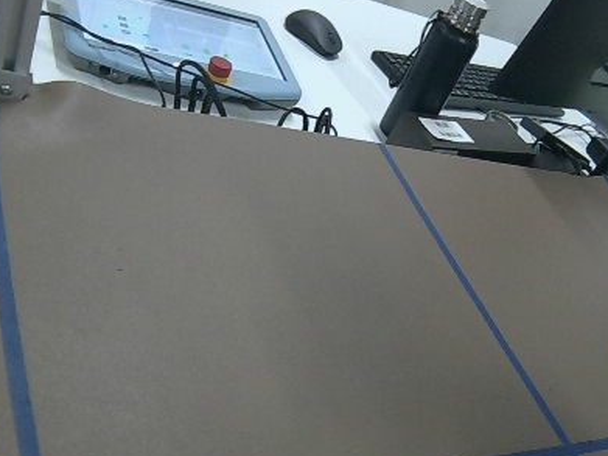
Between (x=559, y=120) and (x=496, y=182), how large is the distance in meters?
0.600

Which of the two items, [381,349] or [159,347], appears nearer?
[159,347]

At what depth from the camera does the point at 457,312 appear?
635 mm

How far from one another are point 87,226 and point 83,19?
18.26 inches

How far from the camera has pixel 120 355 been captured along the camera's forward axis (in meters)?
0.461

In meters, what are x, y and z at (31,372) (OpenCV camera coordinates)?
(-0.155, 0.083, 0.428)

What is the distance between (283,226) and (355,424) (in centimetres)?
19.9

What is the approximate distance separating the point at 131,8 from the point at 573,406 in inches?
29.07

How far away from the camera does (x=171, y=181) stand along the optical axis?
613 mm

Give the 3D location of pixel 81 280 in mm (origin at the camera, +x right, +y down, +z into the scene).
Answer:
(-147, 35, 495)

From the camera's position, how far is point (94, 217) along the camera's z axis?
0.545 meters

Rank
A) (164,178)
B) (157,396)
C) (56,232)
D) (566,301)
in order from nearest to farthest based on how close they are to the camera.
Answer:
1. (157,396)
2. (56,232)
3. (164,178)
4. (566,301)

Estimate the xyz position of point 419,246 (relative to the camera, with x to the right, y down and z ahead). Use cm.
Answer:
(11.1, 1.8, 68.9)

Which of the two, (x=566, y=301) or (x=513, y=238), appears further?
(x=513, y=238)

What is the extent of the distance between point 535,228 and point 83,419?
1.882 ft

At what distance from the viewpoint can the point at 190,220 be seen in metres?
0.585

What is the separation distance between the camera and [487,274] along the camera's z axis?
70.2cm

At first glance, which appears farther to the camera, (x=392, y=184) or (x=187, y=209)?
(x=392, y=184)

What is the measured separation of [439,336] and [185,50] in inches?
21.31

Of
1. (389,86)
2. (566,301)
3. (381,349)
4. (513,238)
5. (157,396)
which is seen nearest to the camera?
(157,396)

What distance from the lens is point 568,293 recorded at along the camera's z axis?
73.9cm

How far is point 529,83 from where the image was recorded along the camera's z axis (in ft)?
3.244

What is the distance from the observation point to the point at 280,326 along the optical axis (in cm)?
53.6
